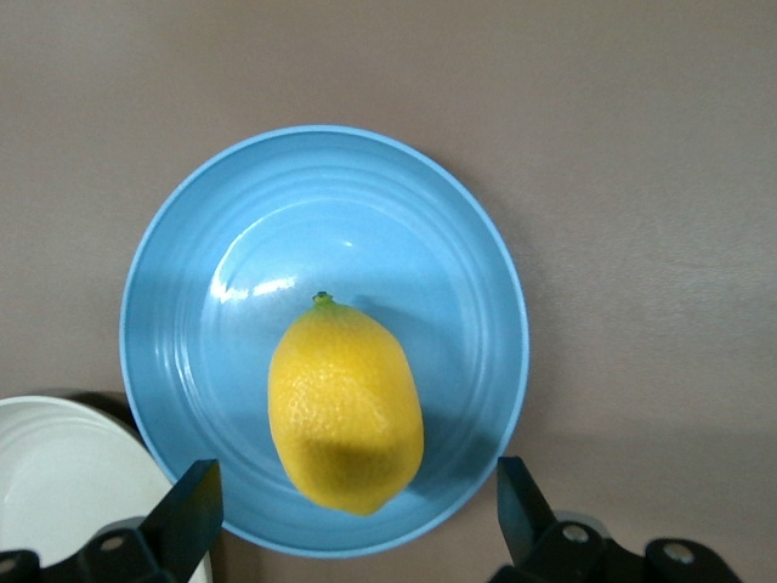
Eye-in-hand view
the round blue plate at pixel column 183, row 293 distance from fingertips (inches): 5.4
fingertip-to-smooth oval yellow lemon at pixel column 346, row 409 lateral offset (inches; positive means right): -0.2
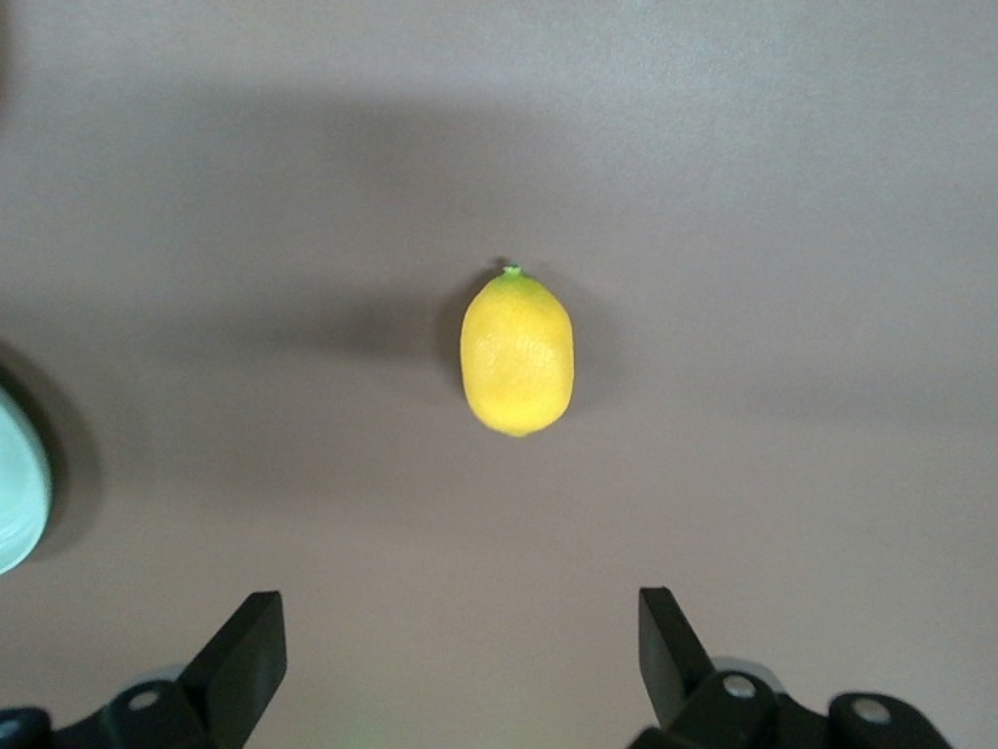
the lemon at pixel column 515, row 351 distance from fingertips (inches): 5.8
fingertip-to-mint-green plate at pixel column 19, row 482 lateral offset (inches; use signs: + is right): -12.0
